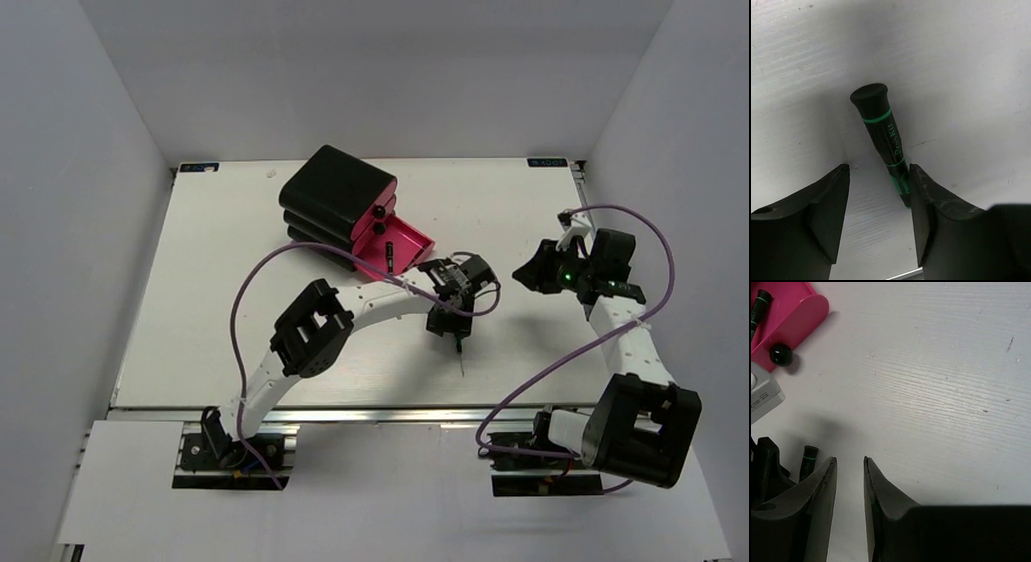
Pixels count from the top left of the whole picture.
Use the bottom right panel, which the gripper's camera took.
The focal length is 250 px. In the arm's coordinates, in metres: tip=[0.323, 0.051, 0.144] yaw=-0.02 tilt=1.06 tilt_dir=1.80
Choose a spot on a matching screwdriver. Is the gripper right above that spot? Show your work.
Matching screwdriver: at (752, 321)
Spot straight below the gripper: (902, 463)
Gap right in the picture ≈ -0.201 m
Gap up in the picture ≈ 0.196 m
Picture right, in the arm's axes = (cos(yaw), sin(yaw)) = (cos(-0.02), sin(-0.02)) = (1.000, -0.020)
Picture up, in the arm's axes = (-sin(yaw), cos(yaw)) = (0.020, 1.000)
Move = gap right * picture right + gap up * picture up = -0.201 * (1.000, -0.020) + 0.196 * (0.020, 1.000) = (-0.197, 0.200) m
New position = tip + move = (0.323, 0.051) + (-0.197, 0.200) = (0.126, 0.251) m
Distance to move = sqrt((-0.197)^2 + 0.200^2) = 0.281 m
Lined up (within 0.02 m)? 0.281 >= 0.02, so no
